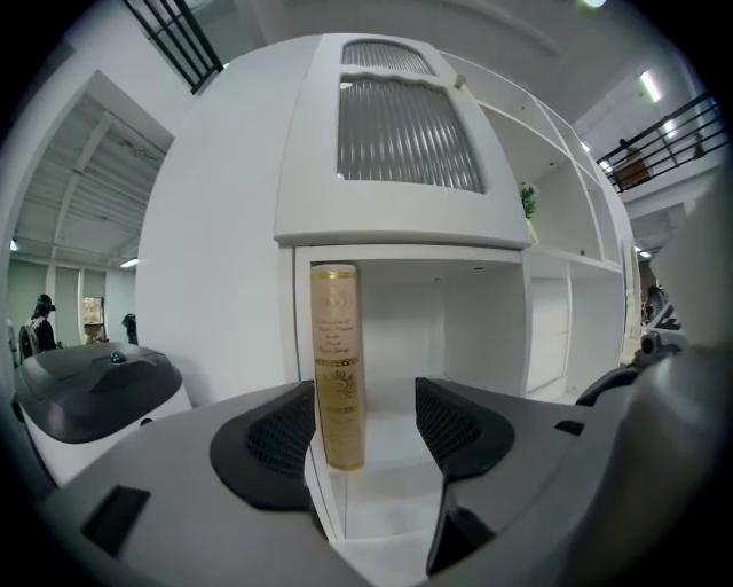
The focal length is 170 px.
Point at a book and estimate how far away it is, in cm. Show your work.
Pixel: (338, 368)
Endpoints: (314, 368), (362, 365)
Span in pixels = sqrt((362 - 314)**2 + (368 - 365)**2) = 48 px
True span ~ 4.6 cm
Distance from the camera = focal length * true span / span in pixels = 170 * 4.6 / 48 = 16.3 cm
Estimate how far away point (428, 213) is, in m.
0.16
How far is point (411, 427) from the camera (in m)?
0.22
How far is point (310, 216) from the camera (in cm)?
14.7
